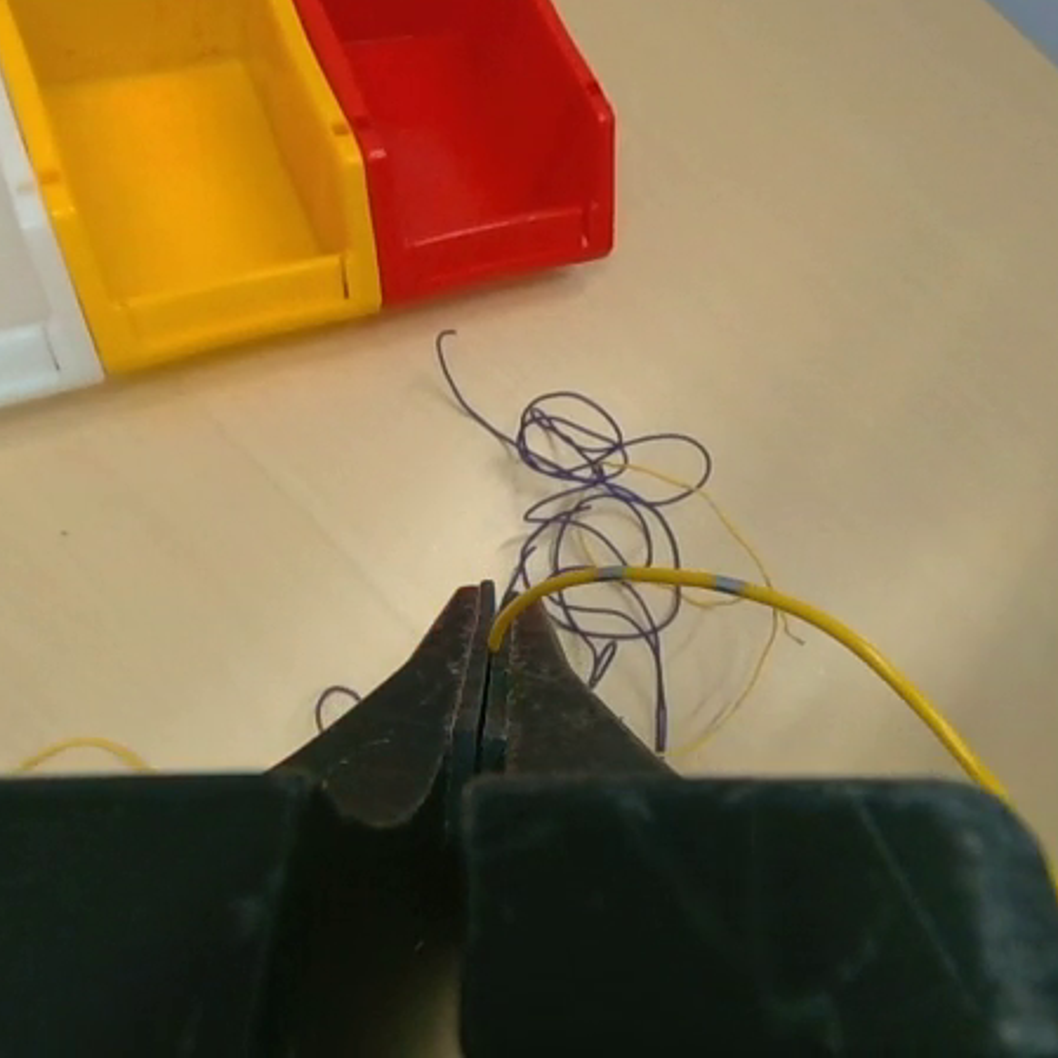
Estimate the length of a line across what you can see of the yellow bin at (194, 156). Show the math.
True size: about 12.1 cm
Edges: (33, 166), (322, 73)
Size in the image = sqrt((322 - 33)^2 + (166 - 73)^2) = 304 px
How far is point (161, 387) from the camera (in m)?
0.41
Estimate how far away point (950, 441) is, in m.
0.51
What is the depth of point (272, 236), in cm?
44.2
